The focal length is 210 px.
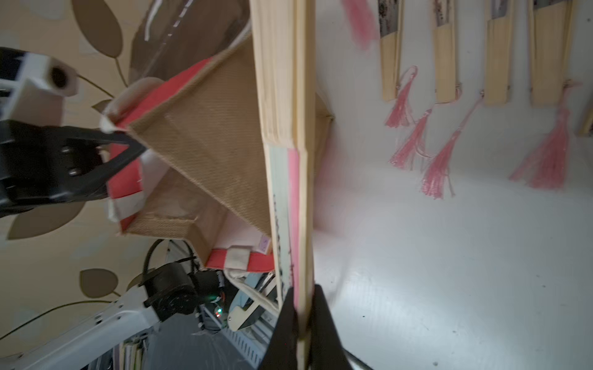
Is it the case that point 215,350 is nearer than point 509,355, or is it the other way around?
point 509,355

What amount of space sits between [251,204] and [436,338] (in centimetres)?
26.5

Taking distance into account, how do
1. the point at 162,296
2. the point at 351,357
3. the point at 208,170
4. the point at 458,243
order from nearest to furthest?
the point at 208,170 < the point at 458,243 < the point at 351,357 < the point at 162,296

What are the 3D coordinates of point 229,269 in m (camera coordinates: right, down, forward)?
(-0.114, 0.134, 0.341)

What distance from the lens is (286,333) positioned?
2.70 inches

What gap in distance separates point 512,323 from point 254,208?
0.948 feet

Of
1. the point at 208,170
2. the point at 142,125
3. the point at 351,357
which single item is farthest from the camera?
the point at 351,357

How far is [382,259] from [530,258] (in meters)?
0.149

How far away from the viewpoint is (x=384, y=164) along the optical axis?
12.38 inches

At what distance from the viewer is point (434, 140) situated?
0.919ft

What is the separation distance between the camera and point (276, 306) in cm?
36.0

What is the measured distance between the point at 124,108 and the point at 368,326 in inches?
15.23

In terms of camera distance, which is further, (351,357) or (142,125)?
(351,357)

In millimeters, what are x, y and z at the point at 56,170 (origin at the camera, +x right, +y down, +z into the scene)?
(-236, -10, 201)

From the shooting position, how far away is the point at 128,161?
0.717 feet

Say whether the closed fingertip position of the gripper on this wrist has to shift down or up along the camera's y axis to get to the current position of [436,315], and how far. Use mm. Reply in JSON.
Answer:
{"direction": "down", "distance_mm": 100}

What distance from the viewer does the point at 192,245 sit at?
1.013 ft

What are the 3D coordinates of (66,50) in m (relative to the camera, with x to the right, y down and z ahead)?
(-0.523, -0.276, 0.465)

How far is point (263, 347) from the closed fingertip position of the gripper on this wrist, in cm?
38.9

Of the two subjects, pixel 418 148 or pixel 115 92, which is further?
pixel 115 92

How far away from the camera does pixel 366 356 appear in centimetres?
29.1

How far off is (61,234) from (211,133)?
0.613 m

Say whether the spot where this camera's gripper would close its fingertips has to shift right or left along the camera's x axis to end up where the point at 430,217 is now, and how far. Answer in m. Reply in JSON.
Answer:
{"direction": "right", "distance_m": 0.169}

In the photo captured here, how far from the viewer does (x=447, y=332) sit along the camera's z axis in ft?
0.798

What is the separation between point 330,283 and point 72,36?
739mm

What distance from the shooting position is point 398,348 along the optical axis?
0.885ft

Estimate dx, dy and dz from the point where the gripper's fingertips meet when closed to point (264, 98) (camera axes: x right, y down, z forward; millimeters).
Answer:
(-12, -77, -24)
